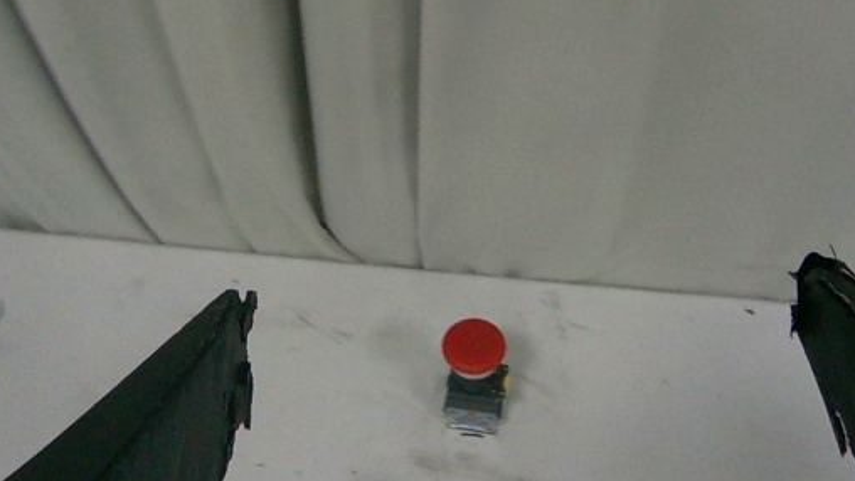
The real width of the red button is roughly 36 mm.
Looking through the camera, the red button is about 388 mm away.
